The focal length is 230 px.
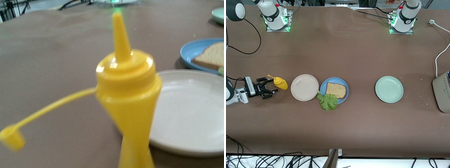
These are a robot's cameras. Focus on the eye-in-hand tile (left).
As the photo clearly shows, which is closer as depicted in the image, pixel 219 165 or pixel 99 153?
pixel 219 165

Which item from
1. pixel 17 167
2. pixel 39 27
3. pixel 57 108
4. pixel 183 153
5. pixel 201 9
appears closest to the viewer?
pixel 183 153

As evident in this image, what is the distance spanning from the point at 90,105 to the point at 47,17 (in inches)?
26.55

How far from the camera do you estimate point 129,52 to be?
0.14 metres

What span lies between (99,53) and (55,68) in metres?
0.11

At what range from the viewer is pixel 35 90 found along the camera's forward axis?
42.9 cm

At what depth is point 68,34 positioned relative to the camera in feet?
2.34

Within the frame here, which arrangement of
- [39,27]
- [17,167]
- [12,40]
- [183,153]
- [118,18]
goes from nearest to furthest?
[118,18]
[183,153]
[17,167]
[12,40]
[39,27]

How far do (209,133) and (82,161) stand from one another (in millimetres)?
167

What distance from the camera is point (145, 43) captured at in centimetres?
61.4

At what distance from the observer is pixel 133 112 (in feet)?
0.46

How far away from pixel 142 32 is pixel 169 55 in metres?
0.20

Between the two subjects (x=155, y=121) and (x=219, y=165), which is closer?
(x=219, y=165)

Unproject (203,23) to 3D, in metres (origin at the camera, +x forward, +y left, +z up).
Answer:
(0.747, -0.309, 0.206)

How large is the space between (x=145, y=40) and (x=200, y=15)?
348mm

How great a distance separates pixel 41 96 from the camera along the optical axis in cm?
40.9

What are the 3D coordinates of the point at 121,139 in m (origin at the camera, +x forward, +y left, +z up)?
(0.293, -0.013, -0.073)

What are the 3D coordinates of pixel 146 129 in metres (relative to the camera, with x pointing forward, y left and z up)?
(0.152, -0.024, -0.032)

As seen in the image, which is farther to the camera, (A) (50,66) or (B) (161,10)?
(B) (161,10)

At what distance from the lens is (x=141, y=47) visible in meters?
0.59

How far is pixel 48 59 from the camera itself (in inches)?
21.75

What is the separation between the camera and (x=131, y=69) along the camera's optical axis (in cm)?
13.4

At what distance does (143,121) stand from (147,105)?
0.045 feet
